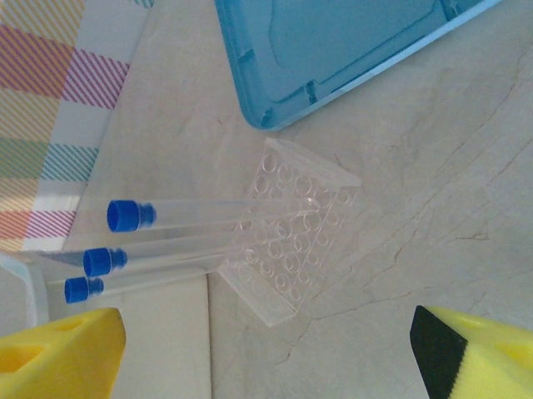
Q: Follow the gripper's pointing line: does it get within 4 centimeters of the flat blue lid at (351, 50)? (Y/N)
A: N
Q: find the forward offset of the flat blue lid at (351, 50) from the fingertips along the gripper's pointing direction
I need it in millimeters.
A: 199 millimeters
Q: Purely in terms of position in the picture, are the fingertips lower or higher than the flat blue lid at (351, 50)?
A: lower
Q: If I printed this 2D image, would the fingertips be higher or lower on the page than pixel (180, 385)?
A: higher
